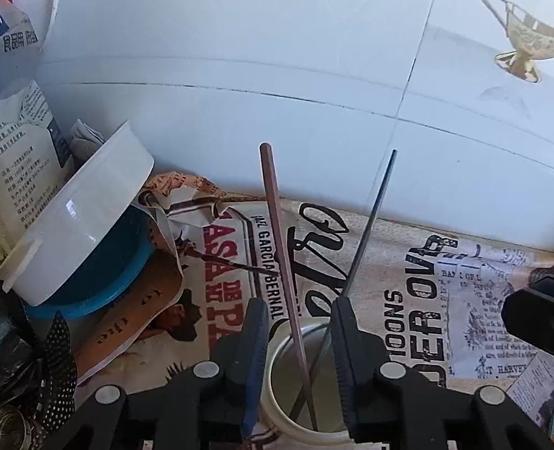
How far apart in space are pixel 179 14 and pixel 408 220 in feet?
1.066

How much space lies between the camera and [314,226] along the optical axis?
0.357 m

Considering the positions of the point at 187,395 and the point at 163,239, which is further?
the point at 163,239

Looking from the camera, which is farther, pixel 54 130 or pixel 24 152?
pixel 54 130

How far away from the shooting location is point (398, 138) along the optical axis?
29.2cm

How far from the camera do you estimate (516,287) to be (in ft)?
1.192

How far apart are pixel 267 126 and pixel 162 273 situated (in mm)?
175

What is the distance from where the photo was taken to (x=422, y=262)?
0.379 m

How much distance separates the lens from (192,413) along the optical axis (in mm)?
65

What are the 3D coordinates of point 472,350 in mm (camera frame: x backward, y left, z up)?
(-301, -216, -142)

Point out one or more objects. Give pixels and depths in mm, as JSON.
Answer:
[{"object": "white tiled wall", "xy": [247, 15], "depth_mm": 230}, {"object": "newspaper-print covered worktop", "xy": [434, 309], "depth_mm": 337}, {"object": "white ceramic cup", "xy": [295, 427], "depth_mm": 172}]

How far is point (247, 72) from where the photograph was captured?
0.882ft

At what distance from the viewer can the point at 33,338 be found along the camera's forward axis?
8.33 inches

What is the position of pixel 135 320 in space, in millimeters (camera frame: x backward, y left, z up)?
(-274, 132, -87)

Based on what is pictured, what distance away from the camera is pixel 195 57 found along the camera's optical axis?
26.4cm

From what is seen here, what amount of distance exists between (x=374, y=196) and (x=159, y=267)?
9.38 inches

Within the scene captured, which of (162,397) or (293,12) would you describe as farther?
(293,12)

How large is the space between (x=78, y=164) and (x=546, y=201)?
528mm
